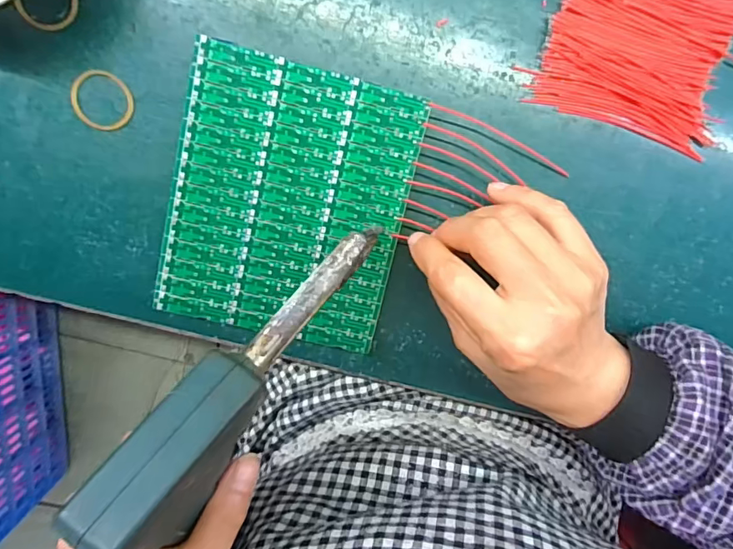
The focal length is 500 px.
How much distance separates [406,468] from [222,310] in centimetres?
15.4

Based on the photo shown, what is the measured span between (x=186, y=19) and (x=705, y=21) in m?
0.286

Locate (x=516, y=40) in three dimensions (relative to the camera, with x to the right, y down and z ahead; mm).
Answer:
(86, -133, 277)

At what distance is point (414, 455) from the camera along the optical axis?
1.066 feet

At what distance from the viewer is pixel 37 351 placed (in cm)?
96.3

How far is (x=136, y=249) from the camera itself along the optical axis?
302 mm

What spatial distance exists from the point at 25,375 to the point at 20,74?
2.713 feet

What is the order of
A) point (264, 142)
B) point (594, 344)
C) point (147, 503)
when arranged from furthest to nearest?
point (264, 142)
point (594, 344)
point (147, 503)

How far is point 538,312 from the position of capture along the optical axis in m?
0.220

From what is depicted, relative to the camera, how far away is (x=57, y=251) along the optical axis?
301 mm

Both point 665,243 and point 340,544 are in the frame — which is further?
point 665,243

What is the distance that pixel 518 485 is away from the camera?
301 millimetres

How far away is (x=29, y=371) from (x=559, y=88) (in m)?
1.013

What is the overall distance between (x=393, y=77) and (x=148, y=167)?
148mm

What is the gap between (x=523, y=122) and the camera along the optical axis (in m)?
0.284

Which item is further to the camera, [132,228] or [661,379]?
[132,228]

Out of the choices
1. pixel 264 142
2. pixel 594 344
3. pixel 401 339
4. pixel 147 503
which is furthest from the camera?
pixel 401 339

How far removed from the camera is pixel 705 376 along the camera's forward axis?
10.05 inches

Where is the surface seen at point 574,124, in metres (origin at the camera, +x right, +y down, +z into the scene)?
(0.123, -0.088, 0.284)

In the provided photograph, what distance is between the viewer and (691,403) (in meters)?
0.249

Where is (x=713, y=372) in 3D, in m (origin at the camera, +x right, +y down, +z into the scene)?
(0.190, 0.054, 0.258)

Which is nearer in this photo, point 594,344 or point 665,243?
point 594,344

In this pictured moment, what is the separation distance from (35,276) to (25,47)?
0.125 meters
